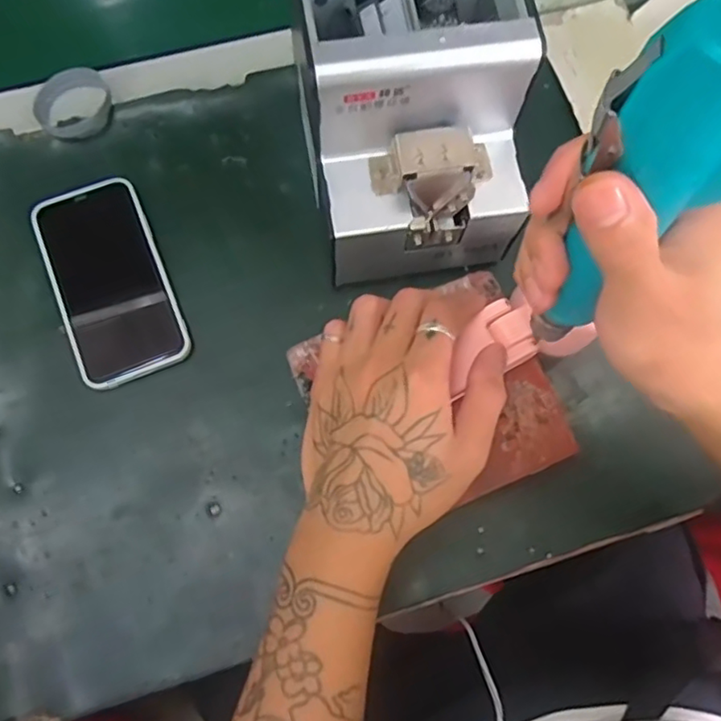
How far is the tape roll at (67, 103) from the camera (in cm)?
45.2
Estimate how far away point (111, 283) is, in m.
0.416
